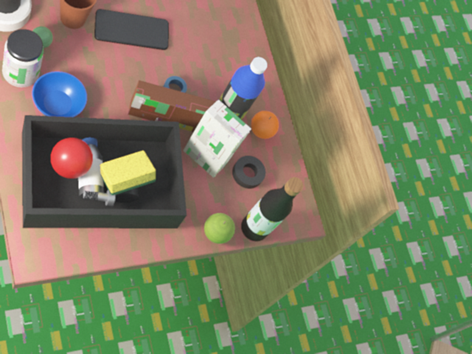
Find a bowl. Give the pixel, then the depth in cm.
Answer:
(59, 94), 168.6 cm

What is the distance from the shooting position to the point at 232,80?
1671 mm

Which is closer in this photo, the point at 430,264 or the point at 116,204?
the point at 116,204

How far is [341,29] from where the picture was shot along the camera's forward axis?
317.8 cm

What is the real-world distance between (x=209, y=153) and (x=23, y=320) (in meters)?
1.023

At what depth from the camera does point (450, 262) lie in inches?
114.58

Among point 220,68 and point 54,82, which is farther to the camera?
point 220,68

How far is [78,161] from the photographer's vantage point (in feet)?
5.029

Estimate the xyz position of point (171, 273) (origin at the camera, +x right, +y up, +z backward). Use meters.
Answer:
(-0.201, -0.302, -2.580)

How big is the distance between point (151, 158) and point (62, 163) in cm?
22.1

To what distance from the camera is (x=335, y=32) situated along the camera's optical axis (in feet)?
5.847

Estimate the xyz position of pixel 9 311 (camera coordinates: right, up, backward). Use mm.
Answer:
(-650, -387, -2386)

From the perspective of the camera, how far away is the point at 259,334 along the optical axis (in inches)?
101.94

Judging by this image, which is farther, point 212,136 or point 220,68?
point 220,68

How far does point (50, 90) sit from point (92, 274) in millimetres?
390

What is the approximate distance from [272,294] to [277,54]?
65.2 cm

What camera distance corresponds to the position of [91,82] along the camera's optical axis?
1.724m

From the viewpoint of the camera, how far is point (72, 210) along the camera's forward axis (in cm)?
152.3
